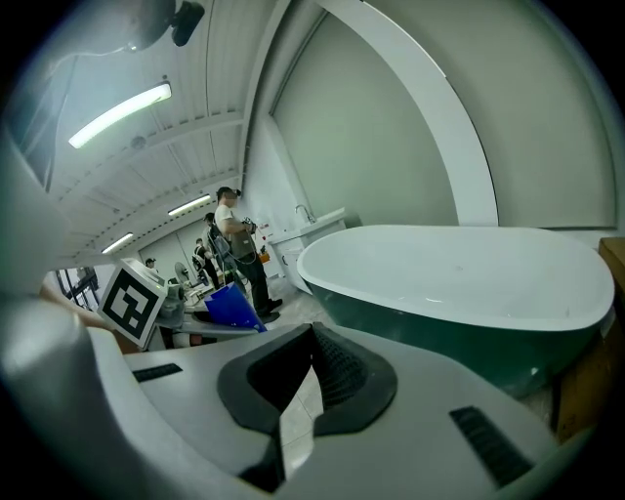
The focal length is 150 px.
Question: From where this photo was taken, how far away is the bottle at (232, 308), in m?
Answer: Roughly 0.171 m from the viewpoint.

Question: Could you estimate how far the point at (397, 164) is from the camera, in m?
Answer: 0.833 m from the camera.

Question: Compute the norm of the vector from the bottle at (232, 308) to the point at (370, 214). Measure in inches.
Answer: Somewhere around 49.2 in.

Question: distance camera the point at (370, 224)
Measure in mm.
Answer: Depth: 1246 mm.

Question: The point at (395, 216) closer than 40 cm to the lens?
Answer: nope

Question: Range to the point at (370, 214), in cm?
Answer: Somewhere near 120.1 cm.

